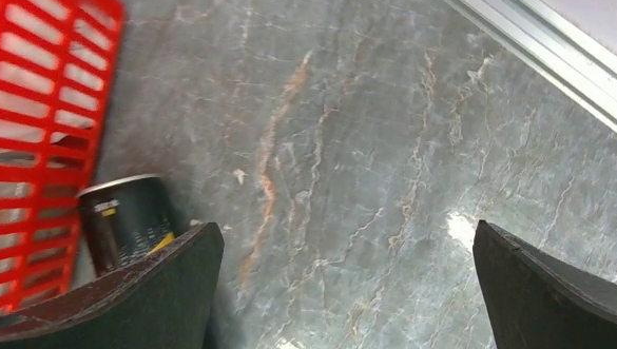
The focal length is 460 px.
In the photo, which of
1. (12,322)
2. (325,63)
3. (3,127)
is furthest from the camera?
(325,63)

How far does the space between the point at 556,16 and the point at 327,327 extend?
0.27 m

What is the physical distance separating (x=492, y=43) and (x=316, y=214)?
6.64 inches

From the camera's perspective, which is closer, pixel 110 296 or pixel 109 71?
pixel 110 296

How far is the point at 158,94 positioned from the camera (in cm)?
34.6

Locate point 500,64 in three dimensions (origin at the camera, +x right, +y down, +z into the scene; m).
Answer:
(0.131, -0.075, 0.299)

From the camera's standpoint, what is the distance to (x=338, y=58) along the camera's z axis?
32.1cm

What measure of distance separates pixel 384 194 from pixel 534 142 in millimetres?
107

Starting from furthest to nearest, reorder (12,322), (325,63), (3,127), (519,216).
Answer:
1. (325,63)
2. (519,216)
3. (3,127)
4. (12,322)

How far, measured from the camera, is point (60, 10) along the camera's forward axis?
279mm

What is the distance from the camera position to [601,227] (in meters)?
0.28

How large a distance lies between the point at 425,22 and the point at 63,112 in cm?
24.4

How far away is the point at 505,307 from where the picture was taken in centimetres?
11.4

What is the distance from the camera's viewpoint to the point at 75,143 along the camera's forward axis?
318mm

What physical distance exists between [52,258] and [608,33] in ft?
1.34

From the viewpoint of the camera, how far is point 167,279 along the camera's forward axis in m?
0.11

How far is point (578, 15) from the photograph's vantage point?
0.30m

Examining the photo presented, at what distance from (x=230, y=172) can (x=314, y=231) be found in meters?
0.07

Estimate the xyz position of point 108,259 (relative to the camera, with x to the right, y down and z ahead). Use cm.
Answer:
(-12.3, 5.3, 29.2)

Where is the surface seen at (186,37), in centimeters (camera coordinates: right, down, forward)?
(-8.8, -10.0, 34.4)

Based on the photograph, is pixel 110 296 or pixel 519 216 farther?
pixel 519 216

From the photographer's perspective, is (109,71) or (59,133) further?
(109,71)

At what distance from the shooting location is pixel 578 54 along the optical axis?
298 millimetres
